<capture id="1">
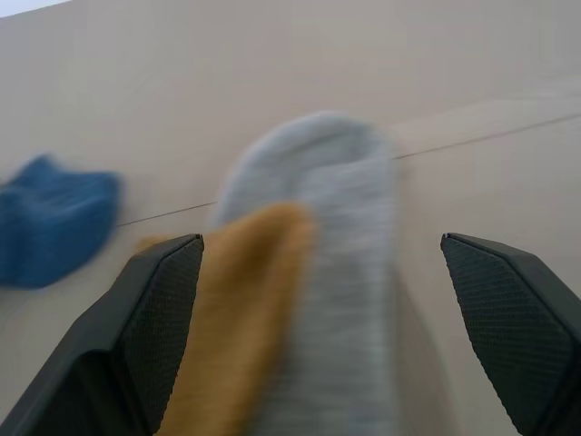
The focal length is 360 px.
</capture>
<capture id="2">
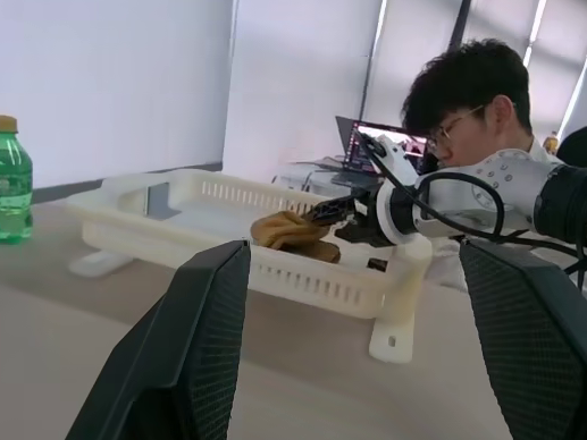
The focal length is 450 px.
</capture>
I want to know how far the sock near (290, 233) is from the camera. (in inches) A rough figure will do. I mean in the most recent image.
18 inches
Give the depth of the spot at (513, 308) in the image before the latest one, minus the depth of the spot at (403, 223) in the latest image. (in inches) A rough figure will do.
-14 inches
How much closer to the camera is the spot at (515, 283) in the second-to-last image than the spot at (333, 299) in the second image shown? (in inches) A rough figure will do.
13 inches
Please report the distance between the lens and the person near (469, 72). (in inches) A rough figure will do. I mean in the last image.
33 inches
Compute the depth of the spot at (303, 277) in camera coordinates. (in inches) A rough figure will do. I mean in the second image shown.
15 inches
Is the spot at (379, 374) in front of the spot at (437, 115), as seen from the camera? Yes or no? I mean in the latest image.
yes
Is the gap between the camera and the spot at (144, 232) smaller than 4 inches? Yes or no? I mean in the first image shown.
no
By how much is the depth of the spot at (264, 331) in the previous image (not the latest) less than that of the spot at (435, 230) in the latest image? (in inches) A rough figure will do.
12 inches
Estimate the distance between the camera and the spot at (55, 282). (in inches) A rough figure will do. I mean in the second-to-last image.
7 inches
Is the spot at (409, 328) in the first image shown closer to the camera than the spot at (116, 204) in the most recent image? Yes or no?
yes
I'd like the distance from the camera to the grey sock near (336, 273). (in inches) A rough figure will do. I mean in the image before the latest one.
5 inches
